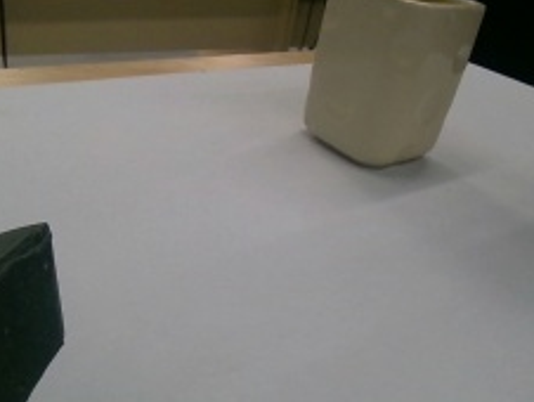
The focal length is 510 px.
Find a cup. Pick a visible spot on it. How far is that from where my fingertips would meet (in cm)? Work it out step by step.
Where the fingertips would meet: at (305, 245), depth ≈ 11.2 cm
Cup: at (391, 67), depth ≈ 31.2 cm
Ahead = object depth - fingertip depth = 31.2 - 11.2 = 20.0 cm
Right of the fingertips ≈ 7.0 cm
Down from the fingertips ≈ -10.5 cm
Distance = sqrt(ahead^2 + right^2 + down^2) = sqrt(20.0^2 + 7.0^2 + (-10.5)^2) = 23.6 cm
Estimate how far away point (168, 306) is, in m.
0.214
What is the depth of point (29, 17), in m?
1.441
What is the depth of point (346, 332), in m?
0.219
